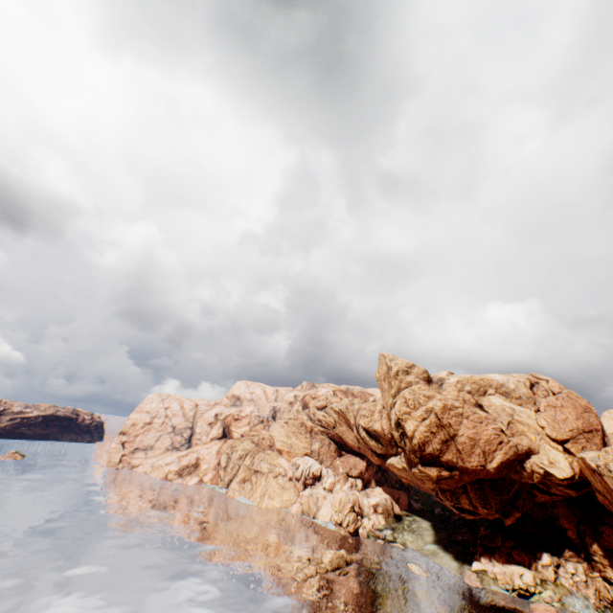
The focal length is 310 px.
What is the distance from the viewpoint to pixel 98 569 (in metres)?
45.2

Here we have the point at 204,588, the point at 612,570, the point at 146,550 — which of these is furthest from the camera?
the point at 612,570

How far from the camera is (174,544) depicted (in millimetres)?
56781

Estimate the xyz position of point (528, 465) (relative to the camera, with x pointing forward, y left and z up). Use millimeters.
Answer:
(57812, -41824, -29900)

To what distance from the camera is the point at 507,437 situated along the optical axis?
2355 inches

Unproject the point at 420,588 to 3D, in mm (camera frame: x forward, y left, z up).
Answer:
(53906, -19962, -49611)

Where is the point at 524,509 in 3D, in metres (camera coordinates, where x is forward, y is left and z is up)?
(61.56, -43.77, -40.69)

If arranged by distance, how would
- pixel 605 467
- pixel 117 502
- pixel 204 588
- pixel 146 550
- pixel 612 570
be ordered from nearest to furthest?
pixel 204 588 < pixel 605 467 < pixel 146 550 < pixel 612 570 < pixel 117 502

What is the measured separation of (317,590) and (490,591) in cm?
3447

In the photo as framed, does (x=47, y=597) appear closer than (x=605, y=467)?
Yes

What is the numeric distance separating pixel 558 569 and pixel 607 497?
73.2 ft

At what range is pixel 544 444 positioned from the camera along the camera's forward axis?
60.7 m

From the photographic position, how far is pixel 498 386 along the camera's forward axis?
7219 centimetres

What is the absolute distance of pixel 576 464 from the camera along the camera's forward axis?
190ft

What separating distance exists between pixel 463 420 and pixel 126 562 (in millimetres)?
62933

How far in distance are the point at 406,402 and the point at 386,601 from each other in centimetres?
3255

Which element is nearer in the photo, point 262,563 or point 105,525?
point 262,563

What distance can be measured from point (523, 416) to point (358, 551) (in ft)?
150

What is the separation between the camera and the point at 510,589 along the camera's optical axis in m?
57.7

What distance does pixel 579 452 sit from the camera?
58281 mm

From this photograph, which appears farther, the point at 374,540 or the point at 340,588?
the point at 374,540

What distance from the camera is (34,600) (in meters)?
36.9

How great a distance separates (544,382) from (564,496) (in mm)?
23661
